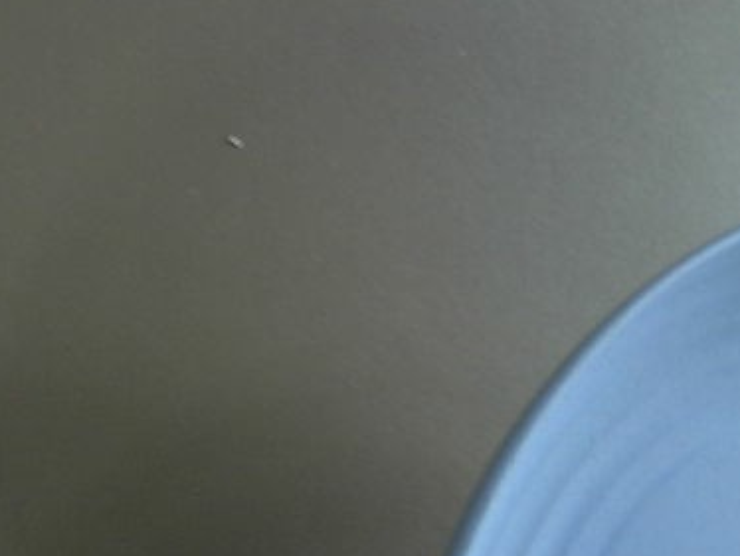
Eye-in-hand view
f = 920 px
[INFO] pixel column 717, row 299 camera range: 17.1 cm
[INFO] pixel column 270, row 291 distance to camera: 22.8 cm
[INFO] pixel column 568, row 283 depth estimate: 26.5 cm
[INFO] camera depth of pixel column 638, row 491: 17.4 cm
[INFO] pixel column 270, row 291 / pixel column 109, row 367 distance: 4.3 cm
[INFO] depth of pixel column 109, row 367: 21.1 cm
